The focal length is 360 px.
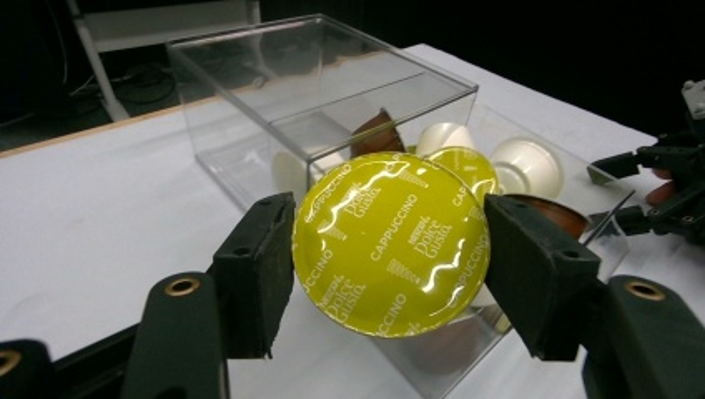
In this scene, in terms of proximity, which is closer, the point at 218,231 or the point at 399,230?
the point at 399,230

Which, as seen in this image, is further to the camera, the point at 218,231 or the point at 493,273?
the point at 218,231

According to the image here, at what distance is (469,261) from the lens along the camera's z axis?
88 millimetres

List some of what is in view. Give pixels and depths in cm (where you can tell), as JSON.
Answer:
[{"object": "clear plastic box", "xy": [251, 78]}, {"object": "coffee capsule", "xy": [391, 245], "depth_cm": 8.8}]

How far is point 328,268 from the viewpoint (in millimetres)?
88

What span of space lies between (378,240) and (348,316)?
0.020 metres

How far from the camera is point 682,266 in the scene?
0.367 meters

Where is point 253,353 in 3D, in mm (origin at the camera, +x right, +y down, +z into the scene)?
(-20, 31, 72)

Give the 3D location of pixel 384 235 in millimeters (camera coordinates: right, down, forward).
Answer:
(8, 9, 89)

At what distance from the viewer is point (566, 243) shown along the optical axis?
0.237ft

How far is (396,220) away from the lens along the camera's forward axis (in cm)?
9.0

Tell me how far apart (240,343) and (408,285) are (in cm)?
3.9

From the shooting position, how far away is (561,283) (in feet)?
0.217

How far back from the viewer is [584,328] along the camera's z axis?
0.068m

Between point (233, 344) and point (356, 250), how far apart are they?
3.4 centimetres

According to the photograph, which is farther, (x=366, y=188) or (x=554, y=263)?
(x=366, y=188)

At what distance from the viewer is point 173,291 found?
0.063 meters

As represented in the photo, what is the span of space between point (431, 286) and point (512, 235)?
22 mm
